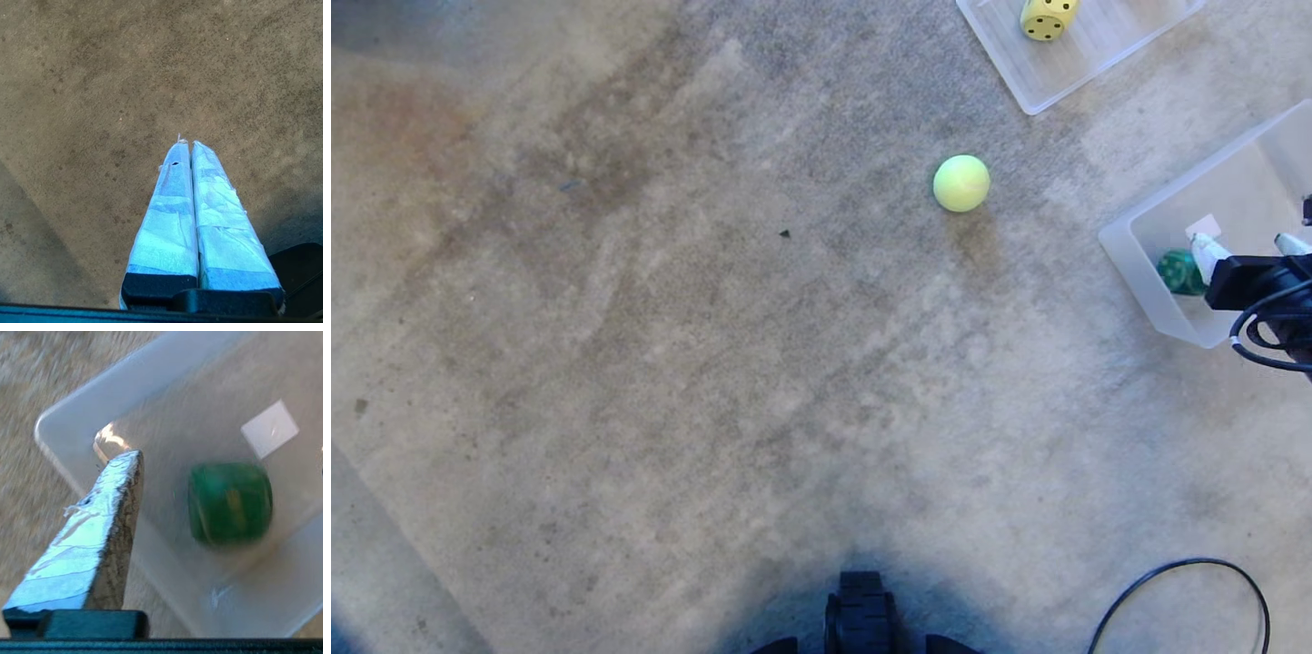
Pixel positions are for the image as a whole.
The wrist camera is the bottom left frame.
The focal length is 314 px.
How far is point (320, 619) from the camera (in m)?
0.268
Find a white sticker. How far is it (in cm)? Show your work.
Location: (269, 429)
Edge pixels: (249, 444), (290, 415)
Apparent span = √((290 − 249)² + (444 − 415)²) = 50 px
Physical span ≈ 4.3 cm
Distance = focal length × physical span / apparent span = 314 × 4.3 / 50 = 27.0 cm
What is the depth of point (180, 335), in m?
0.237
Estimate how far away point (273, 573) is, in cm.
23.2
